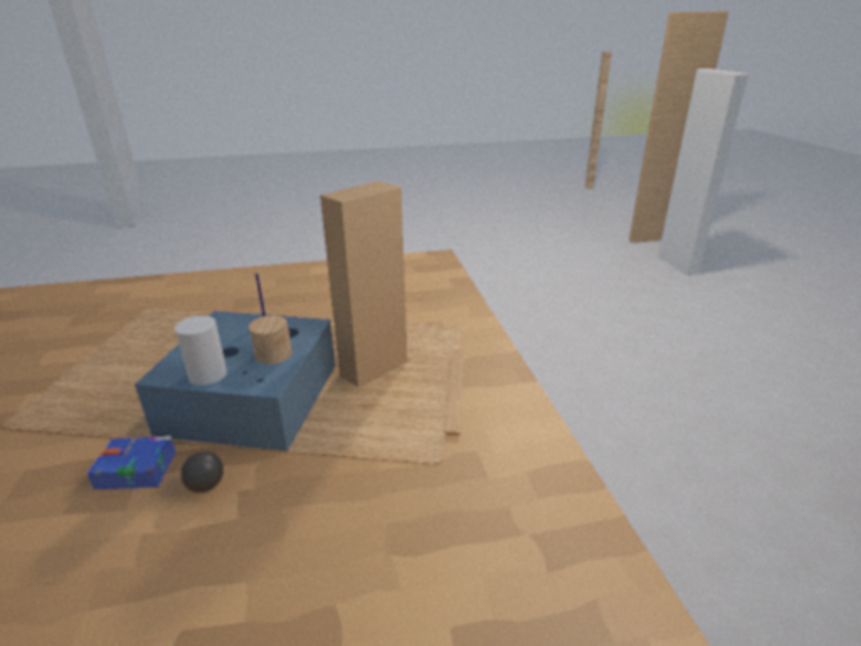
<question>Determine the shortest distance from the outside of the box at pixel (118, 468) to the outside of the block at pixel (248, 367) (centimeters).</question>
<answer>1.9 cm</answer>
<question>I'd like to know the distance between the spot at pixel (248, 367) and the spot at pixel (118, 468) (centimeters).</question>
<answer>15.6 cm</answer>
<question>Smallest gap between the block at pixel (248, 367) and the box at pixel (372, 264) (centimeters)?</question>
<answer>1.2 cm</answer>
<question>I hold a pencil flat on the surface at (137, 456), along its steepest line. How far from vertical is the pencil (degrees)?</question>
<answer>90°</answer>
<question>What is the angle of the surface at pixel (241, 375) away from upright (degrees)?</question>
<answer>90°</answer>
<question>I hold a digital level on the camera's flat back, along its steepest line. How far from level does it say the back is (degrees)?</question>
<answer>61°</answer>
